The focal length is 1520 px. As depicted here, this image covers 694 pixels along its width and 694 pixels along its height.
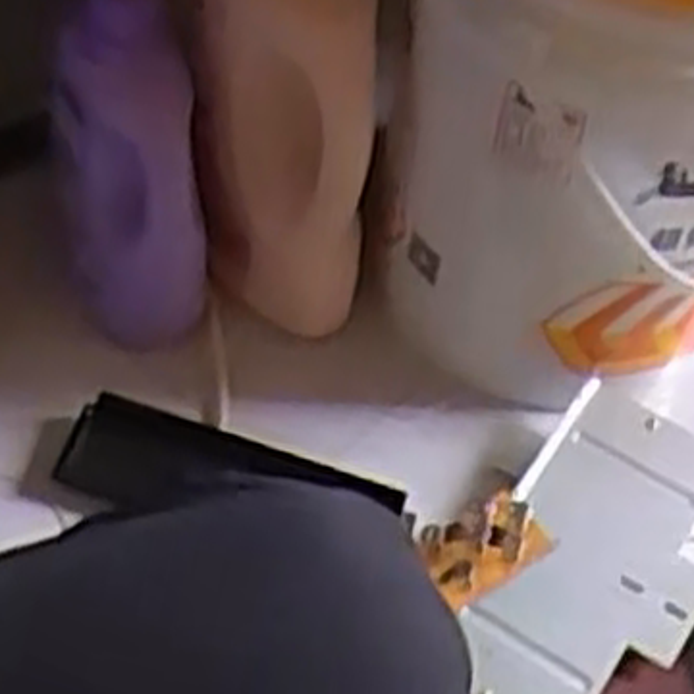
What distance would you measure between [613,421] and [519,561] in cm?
13.8

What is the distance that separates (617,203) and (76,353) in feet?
1.414

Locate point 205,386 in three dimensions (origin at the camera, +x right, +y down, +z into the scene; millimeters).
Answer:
(-100, 28, 1069)

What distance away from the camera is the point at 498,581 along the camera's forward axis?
935mm

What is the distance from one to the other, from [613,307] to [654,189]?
14.2cm

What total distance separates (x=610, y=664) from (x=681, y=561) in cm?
8.4

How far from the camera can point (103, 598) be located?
47.9 cm

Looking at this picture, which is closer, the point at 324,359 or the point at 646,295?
the point at 646,295

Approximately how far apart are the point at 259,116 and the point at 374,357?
0.223 m

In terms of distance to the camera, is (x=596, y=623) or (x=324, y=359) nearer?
(x=596, y=623)

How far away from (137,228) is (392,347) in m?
0.219

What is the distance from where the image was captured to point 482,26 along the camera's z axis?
826 mm

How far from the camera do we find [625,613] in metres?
0.952

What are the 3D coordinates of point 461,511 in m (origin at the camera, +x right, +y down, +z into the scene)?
(0.071, 0.102, 0.956)

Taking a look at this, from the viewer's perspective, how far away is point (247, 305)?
1118mm

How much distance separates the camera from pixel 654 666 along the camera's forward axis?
0.945m

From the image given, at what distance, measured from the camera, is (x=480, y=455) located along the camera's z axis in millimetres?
997

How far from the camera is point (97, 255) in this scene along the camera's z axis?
1030 millimetres

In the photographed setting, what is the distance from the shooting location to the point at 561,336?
101.5 centimetres

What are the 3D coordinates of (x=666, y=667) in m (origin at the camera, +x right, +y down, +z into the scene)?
(0.195, 0.196, 0.946)
